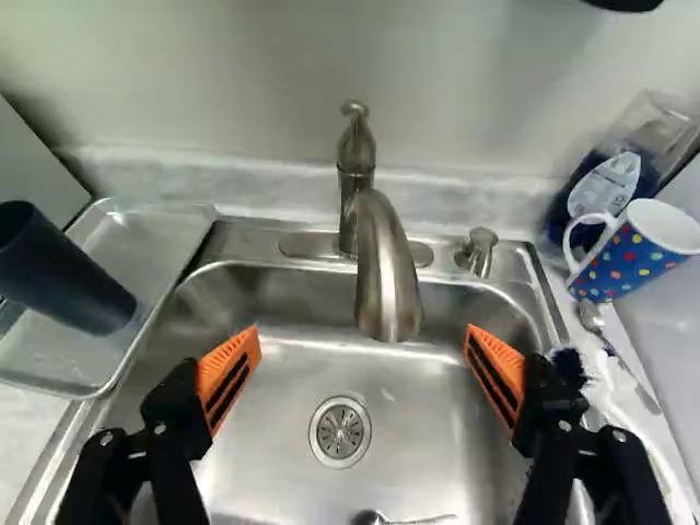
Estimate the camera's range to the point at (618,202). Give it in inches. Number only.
13.0

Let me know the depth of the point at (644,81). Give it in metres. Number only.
0.299

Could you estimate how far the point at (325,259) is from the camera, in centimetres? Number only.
42.4

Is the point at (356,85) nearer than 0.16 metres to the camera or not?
No.

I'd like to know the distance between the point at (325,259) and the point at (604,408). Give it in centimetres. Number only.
41.2

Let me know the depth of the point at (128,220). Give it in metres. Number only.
0.479

